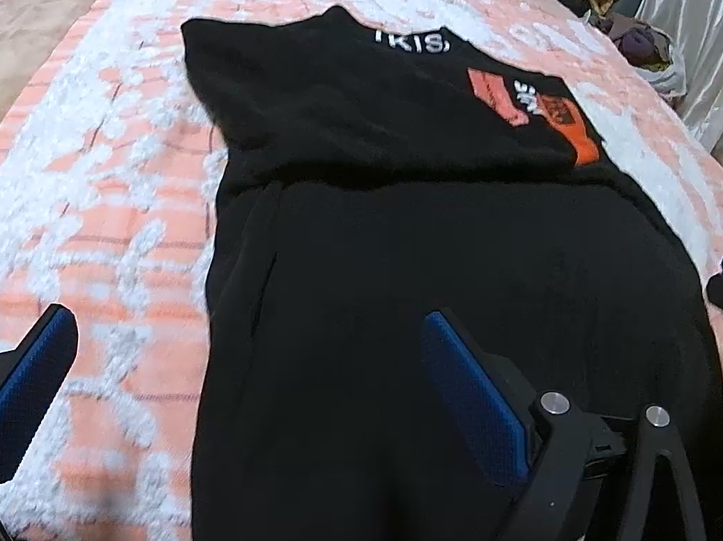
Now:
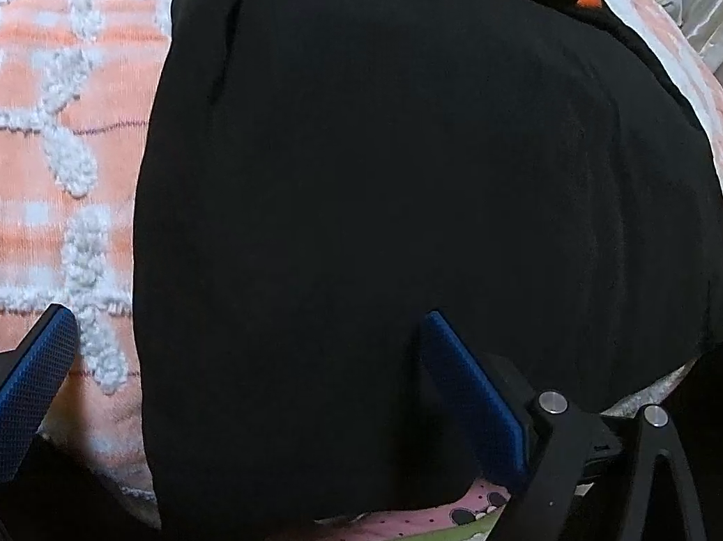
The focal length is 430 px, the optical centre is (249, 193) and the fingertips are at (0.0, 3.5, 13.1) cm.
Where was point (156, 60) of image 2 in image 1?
[196, 340]
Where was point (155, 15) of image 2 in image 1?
[191, 292]
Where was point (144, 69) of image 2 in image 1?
[187, 349]
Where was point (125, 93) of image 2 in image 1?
[174, 369]
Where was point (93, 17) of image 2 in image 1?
[139, 290]
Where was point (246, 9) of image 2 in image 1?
[267, 298]
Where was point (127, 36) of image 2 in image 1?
[170, 314]
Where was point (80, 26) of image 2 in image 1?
[130, 300]
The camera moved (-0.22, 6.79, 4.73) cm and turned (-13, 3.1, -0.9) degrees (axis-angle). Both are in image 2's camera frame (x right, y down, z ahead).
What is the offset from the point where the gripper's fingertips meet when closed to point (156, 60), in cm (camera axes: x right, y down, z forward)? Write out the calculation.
In image 1: (196, 340)
Lens distortion: too large to triangulate
Depth ≈ 14.3 cm
Right of the camera ≈ -3.3 cm
Down from the camera ≈ -4.7 cm
Offset = (right, down, depth) − fingertips = (-3.3, -4.7, 14.3) − (0.0, 3.5, 13.1) = (-3.3, -8.2, 1.2) cm
If I closed now, would that point be between the fingertips? no
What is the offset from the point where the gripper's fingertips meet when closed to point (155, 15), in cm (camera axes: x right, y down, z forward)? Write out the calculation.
In image 1: (191, 292)
Lens distortion: too large to triangulate
Depth ≈ 15.1 cm
Right of the camera ≈ -3.6 cm
Down from the camera ≈ -6.8 cm
Offset = (right, down, depth) − fingertips = (-3.6, -6.8, 15.1) − (0.0, 3.5, 13.1) = (-3.6, -10.3, 2.0) cm
If I closed now, would that point be between the fingertips? no
